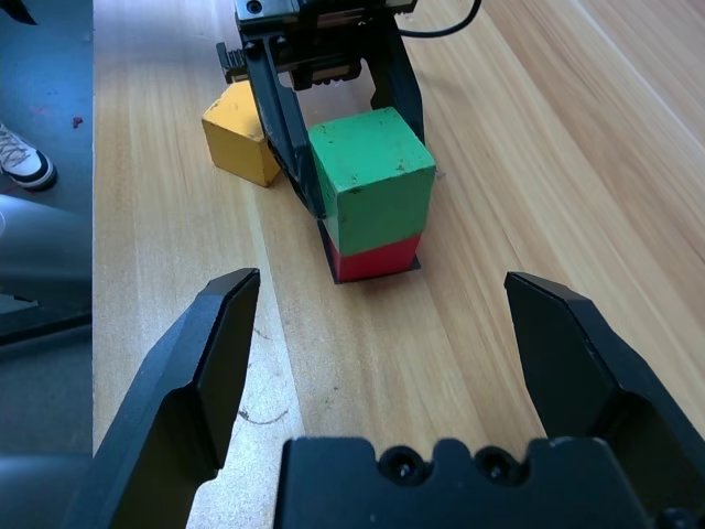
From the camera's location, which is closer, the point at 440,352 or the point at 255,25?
the point at 255,25

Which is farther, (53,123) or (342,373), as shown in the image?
(53,123)

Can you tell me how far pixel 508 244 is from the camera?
25.2 centimetres

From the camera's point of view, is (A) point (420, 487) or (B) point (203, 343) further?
(B) point (203, 343)

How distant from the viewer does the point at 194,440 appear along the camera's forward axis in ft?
0.27

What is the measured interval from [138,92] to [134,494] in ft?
0.97

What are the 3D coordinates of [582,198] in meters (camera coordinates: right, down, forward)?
(0.148, -0.041, 0.271)

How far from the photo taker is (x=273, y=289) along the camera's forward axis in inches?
9.07

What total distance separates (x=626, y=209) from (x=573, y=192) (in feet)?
0.11

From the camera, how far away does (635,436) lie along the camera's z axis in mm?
76

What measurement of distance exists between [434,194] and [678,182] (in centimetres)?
16.4

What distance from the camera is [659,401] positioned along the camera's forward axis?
0.243 feet

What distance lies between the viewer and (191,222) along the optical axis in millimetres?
247

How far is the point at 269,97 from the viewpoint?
0.18 m

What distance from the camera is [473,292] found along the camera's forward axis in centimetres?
23.5

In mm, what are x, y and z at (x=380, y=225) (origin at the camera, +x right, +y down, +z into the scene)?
(14, -16, 177)

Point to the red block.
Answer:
(375,257)

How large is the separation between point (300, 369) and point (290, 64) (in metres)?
0.14
